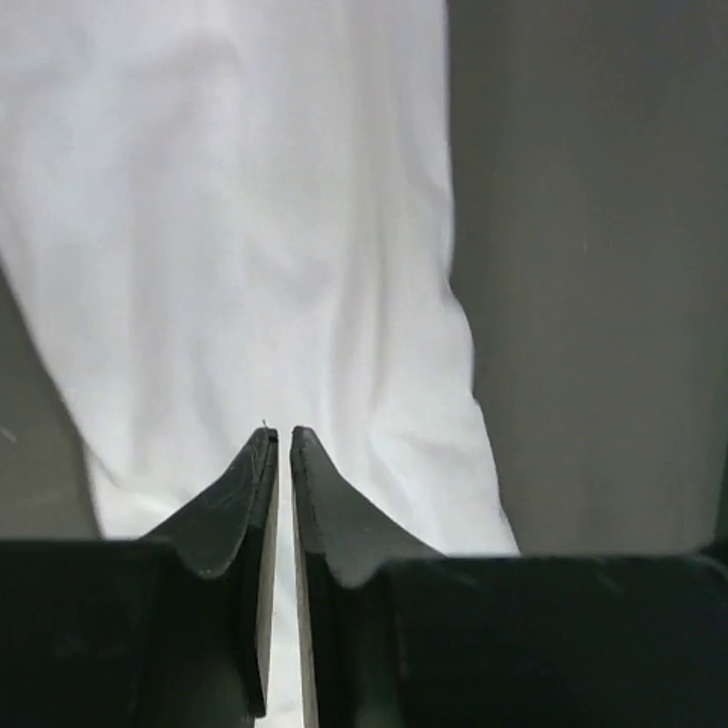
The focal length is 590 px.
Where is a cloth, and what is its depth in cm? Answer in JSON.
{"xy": [208, 181], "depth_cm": 22.2}
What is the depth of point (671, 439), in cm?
38.8
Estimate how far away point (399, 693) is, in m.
0.033
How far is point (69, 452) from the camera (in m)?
0.232
